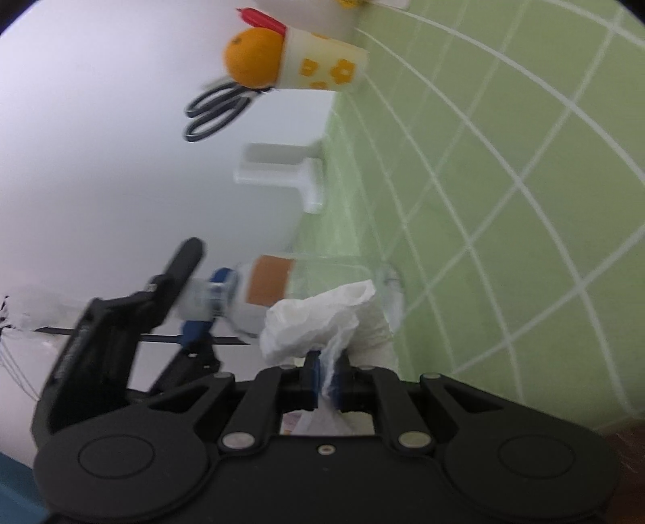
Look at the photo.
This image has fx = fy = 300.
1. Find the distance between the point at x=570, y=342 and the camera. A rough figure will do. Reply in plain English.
Looking through the camera, the point at x=570, y=342 is about 69mm away.
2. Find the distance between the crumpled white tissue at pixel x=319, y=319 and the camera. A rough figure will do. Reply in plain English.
Looking through the camera, the crumpled white tissue at pixel x=319, y=319 is about 120mm away.
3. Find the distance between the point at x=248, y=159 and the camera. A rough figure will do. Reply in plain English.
Looking through the camera, the point at x=248, y=159 is about 390mm away.
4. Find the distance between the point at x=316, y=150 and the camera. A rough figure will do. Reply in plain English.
Looking through the camera, the point at x=316, y=150 is about 395mm away.
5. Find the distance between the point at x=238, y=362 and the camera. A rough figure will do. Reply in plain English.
Looking through the camera, the point at x=238, y=362 is about 776mm away.
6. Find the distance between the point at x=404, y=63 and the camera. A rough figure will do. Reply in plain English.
Looking through the camera, the point at x=404, y=63 is about 165mm away.
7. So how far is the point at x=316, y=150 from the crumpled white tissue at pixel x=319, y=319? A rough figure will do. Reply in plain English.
Between the point at x=316, y=150 and the crumpled white tissue at pixel x=319, y=319, the distance is 340mm.
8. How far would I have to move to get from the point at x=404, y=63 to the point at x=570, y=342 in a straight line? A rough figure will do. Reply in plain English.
A string stretched from the point at x=404, y=63 to the point at x=570, y=342 would measure 198mm.
